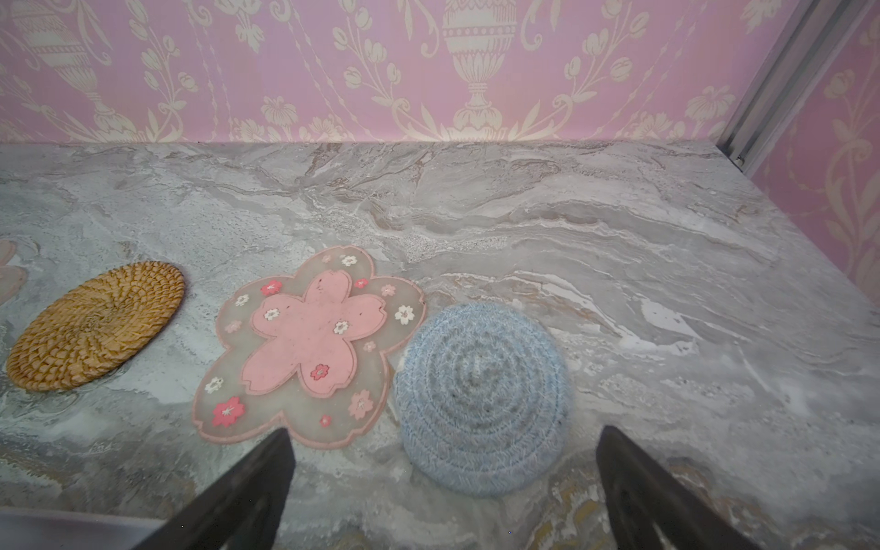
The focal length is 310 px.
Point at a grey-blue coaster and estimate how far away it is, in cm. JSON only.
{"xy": [481, 382], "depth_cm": 18.7}
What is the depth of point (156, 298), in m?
0.24
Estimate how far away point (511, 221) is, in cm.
28.8
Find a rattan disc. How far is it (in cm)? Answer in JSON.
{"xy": [102, 321], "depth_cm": 23.1}
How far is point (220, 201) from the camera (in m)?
0.34
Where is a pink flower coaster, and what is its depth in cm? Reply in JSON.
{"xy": [310, 329], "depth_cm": 22.1}
